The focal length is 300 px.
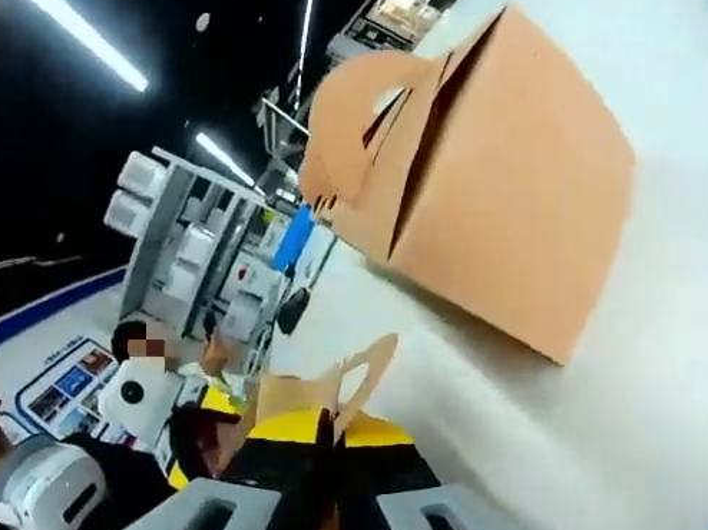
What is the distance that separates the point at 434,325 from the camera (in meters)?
0.175

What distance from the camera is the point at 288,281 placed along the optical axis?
0.940 m

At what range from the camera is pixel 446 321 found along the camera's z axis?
0.167 metres

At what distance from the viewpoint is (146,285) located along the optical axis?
2381 millimetres

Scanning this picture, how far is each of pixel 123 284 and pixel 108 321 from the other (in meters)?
0.422

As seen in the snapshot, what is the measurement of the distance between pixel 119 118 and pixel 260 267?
1.971 m

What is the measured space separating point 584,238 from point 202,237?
7.912 feet

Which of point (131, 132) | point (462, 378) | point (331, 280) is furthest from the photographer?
point (131, 132)

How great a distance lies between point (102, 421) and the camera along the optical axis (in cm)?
110.0

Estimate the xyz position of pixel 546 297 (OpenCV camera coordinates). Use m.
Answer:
(0.052, 0.008, 0.069)

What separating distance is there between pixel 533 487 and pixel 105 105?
115.46 inches

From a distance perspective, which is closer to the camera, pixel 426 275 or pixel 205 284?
pixel 426 275

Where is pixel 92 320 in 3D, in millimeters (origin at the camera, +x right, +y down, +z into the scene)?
(-2153, 461, 1775)

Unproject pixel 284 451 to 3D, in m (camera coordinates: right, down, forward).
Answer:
(-0.019, 0.053, 0.072)

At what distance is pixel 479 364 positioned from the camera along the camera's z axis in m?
0.127

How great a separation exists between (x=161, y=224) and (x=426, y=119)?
2.577 m

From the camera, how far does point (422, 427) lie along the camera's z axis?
13.8cm

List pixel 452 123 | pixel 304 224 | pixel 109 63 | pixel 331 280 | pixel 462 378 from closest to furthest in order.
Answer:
pixel 452 123 → pixel 462 378 → pixel 331 280 → pixel 304 224 → pixel 109 63

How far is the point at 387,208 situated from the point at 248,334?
2329mm

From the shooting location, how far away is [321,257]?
1.907 ft

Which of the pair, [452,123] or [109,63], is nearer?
[452,123]

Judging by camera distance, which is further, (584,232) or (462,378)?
(462,378)

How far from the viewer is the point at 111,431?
3.622ft
